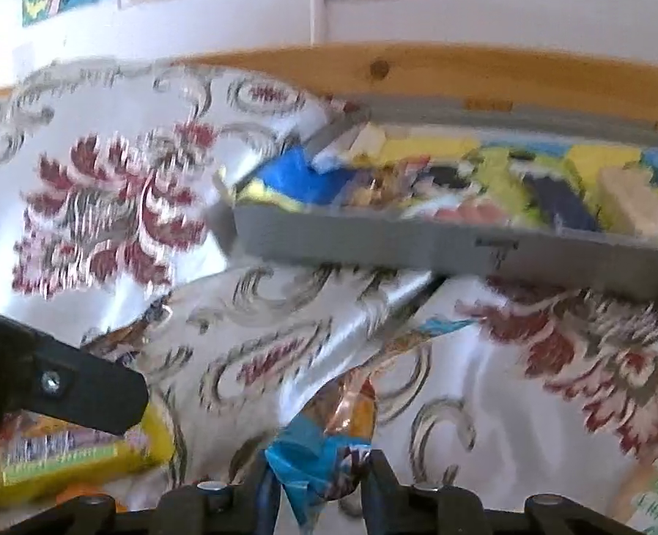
- depth of the point at (552, 480): 202 millimetres.
- depth of the point at (239, 495): 102 millimetres.
- depth of the point at (121, 134): 422 millimetres.
- depth of the point at (647, 397): 208 millimetres.
- depth of the point at (527, 468): 208 millimetres.
